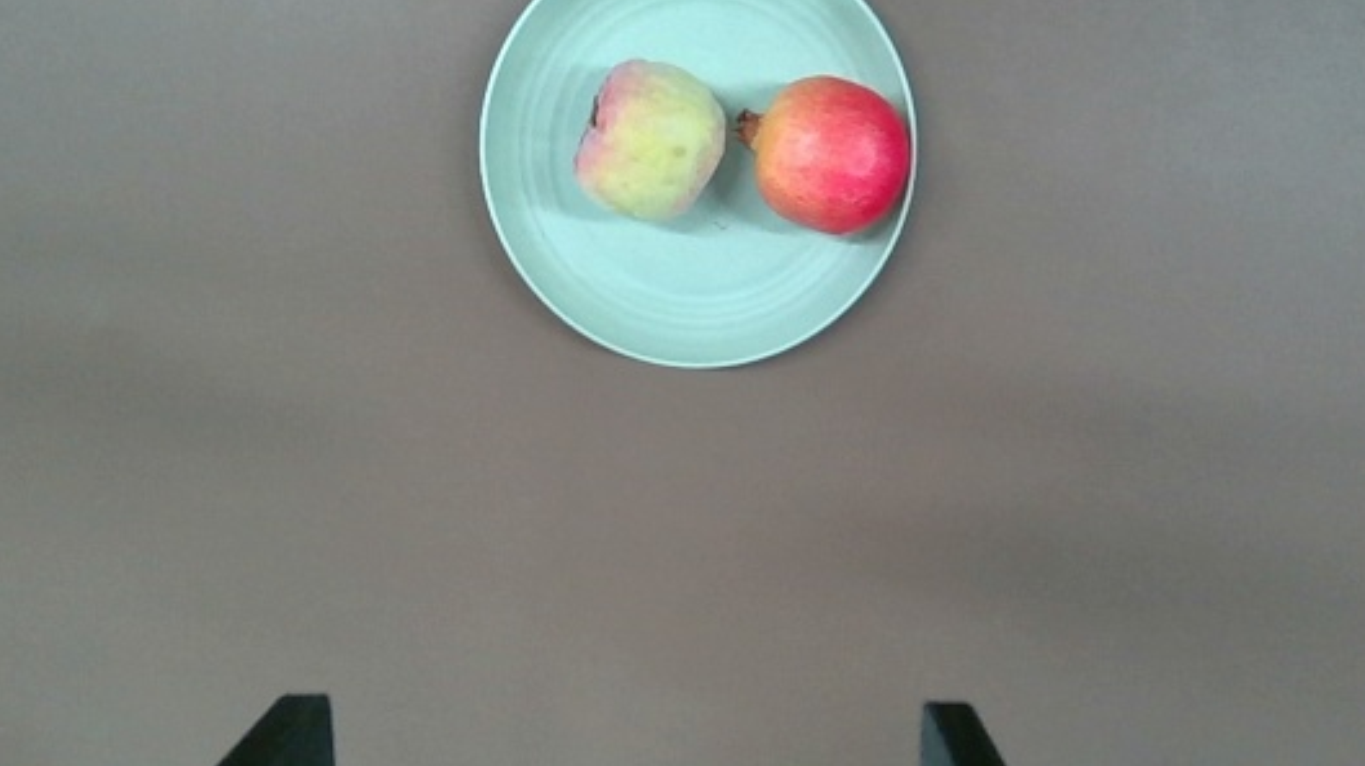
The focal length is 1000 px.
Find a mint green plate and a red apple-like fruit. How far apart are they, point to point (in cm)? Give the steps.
Mint green plate: at (728, 284), depth ≈ 55.1 cm
Red apple-like fruit: at (832, 143), depth ≈ 47.9 cm
Difference in the image plane ≈ 7.9 cm
Depth difference = 55.1 − 47.9 = 7.2 cm
Total distance = √(difference in the image plane² + depth difference²) = √(7.9² + 7.2²) = 10.7 cm
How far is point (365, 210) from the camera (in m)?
0.55
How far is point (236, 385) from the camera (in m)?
0.58
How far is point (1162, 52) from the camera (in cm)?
52.1
